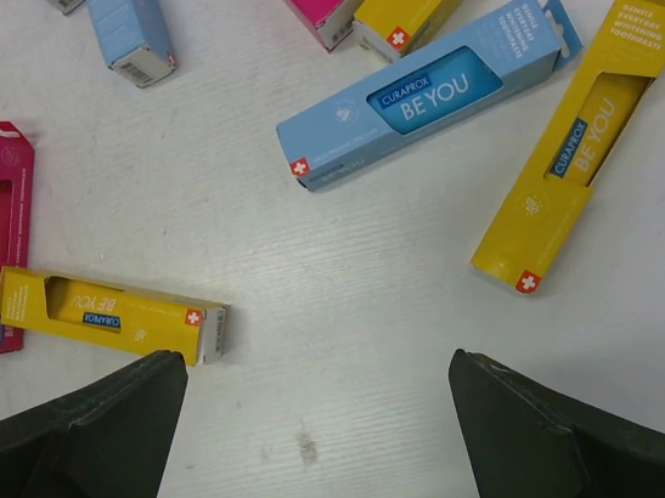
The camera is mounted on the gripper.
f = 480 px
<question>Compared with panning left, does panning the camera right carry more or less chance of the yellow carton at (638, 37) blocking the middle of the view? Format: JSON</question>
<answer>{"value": "more"}</answer>
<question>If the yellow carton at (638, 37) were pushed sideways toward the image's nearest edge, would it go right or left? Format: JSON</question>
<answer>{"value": "right"}</answer>
